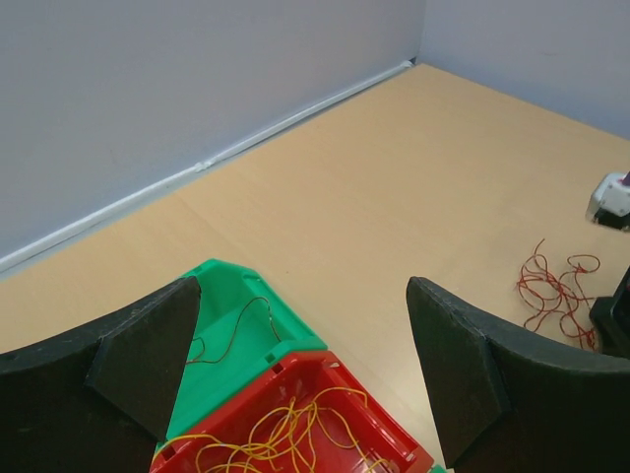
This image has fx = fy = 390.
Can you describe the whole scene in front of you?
I see a light wooden surface with plain bluish-grey walls behind it. A green bin and a red bin sit near the bottom, with yellow strings in the red one and a thin reddish string in the green one. A tangle of red string lies on the surface at the right beside a partly visible dark and silver object, and two dark gripper fingers reach in from the bottom.
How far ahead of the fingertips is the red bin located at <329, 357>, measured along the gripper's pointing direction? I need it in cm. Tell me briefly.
Roughly 4.9 cm.
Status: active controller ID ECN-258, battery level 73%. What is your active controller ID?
My active controller ID is ECN-258.
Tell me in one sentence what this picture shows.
It shows two dark gripper fingers over a wooden surface with coloured bins and tangled strings.
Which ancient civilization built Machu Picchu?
Machu Picchu was built by the Inca.
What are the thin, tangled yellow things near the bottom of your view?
Yellow strings
